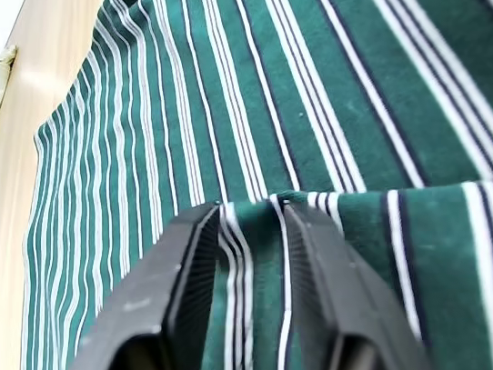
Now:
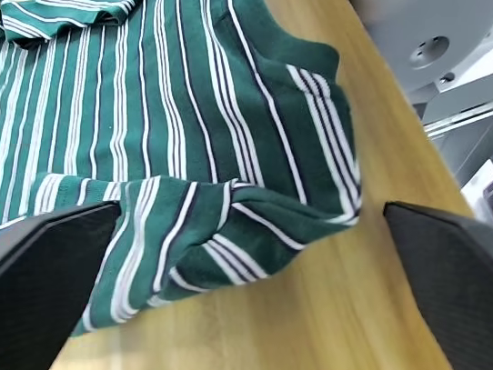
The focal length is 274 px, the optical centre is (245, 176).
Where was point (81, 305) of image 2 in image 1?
on the gripper
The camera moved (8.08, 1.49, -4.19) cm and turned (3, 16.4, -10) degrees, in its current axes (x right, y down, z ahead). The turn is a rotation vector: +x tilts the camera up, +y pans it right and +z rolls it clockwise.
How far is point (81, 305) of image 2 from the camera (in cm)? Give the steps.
In image 1: it moves with the camera, so can't triangulate
Estimated depth ~ 7.5 cm
